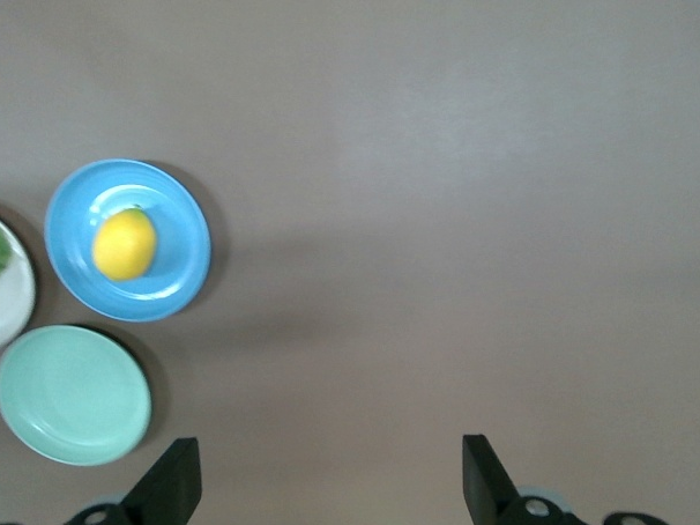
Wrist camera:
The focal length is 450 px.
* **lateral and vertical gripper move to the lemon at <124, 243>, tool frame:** left by 25.5 centimeters, up by 6.1 centimeters
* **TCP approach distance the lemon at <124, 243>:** 35.1 centimeters
